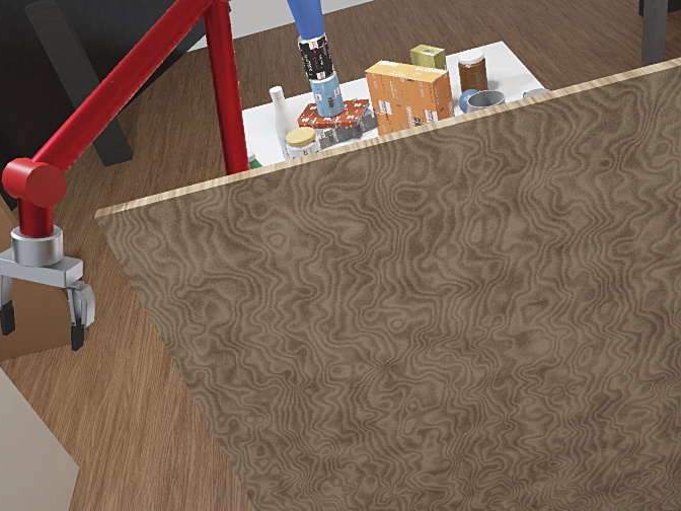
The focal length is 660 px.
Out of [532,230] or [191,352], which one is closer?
[532,230]

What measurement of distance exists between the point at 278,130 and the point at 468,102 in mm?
470

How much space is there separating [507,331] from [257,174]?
495 mm

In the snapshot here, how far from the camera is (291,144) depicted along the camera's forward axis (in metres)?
1.589

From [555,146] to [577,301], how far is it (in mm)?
293

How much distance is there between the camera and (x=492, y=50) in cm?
206.7

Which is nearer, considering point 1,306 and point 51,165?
point 51,165

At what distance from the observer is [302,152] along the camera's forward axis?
1591mm

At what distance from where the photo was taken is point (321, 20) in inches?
65.86

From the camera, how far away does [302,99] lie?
2103 mm

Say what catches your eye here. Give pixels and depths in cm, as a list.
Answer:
- book (339, 121): 178.5 cm
- jar (472, 70): 178.5 cm
- can (316, 58): 171.0 cm

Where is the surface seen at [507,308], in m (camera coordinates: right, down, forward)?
(0.264, 0.084, 1.060)

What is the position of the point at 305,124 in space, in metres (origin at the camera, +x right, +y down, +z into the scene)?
(-0.096, -0.359, 1.818)

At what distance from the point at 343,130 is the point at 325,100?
0.299ft

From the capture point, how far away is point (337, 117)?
180.6 cm

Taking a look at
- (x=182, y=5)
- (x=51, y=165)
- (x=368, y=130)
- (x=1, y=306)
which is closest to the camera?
(x=51, y=165)

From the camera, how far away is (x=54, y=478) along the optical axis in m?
2.187

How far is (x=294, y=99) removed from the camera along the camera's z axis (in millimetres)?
2118
